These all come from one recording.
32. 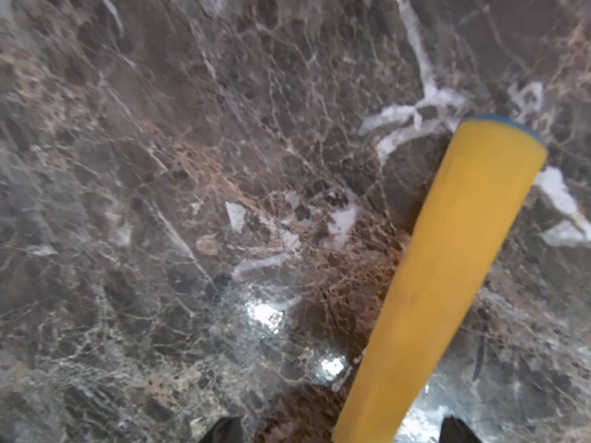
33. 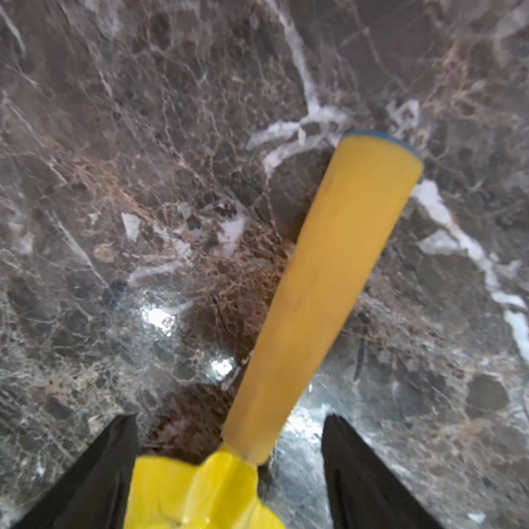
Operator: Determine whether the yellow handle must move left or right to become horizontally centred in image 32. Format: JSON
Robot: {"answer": "left"}
